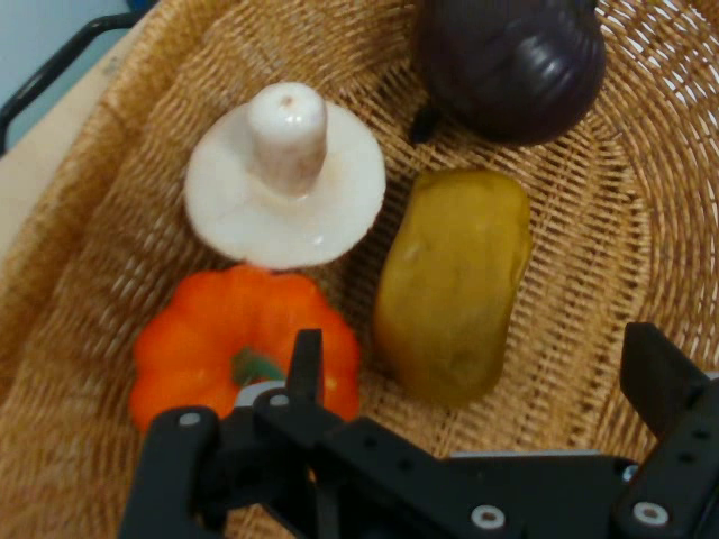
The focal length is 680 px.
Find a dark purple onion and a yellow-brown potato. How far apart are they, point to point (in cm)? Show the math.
Dark purple onion: at (510, 62), depth: about 24.3 cm
Yellow-brown potato: at (456, 281), depth: about 24.4 cm
Difference across the image: about 8.0 cm
Depth difference = 24.4 - 24.3 = 0.1 cm
Total distance = sqrt(difference across the image^2 + depth difference^2) = sqrt(8.0^2 + 0.1^2) = 8.0 cm
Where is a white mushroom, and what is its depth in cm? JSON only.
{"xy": [288, 181], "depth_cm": 24.9}
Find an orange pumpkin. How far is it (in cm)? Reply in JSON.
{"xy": [242, 353], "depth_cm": 22.8}
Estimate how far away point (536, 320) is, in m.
0.293
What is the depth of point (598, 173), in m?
0.310
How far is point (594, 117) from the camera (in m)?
0.316
